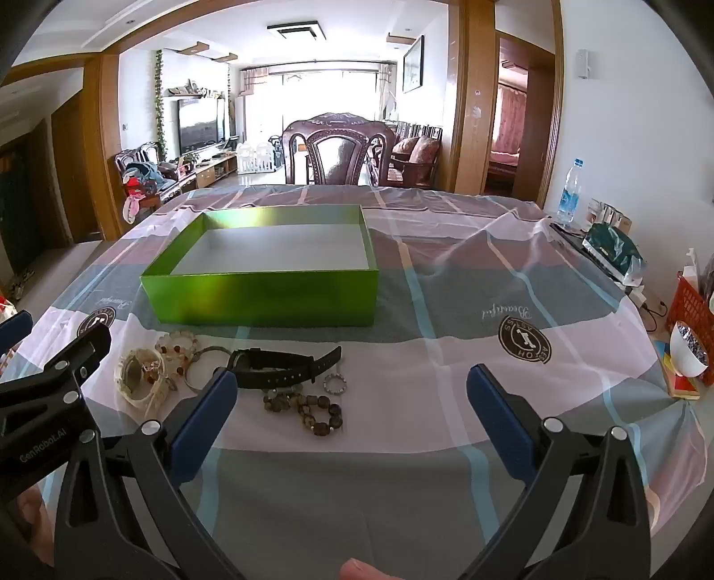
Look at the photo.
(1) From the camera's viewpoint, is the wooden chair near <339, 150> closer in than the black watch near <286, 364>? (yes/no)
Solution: No.
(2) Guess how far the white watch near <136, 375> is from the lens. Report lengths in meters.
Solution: 0.209 meters.
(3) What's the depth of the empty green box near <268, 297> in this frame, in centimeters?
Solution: 27.6 centimeters.
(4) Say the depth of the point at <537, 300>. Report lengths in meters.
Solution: 0.357 meters.
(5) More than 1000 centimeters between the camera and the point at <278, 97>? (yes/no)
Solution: No.
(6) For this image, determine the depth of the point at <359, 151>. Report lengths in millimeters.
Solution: 1001 millimeters.
